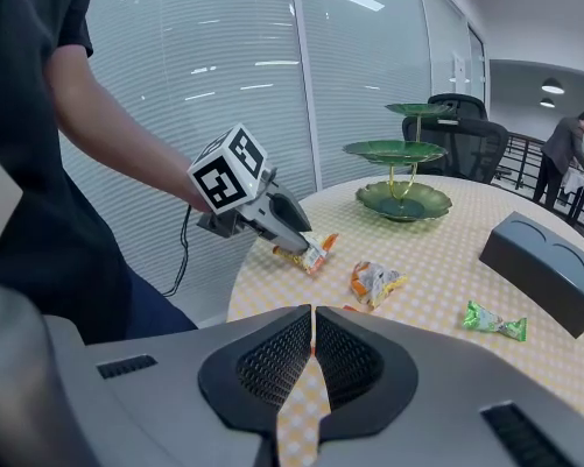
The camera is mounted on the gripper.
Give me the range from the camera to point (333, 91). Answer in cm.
66.3 centimeters
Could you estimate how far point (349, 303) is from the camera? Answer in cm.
24.3 centimeters
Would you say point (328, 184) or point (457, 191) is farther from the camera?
Point (328, 184)
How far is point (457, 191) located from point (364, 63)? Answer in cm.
79.7 centimeters
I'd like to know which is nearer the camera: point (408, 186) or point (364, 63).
Point (408, 186)
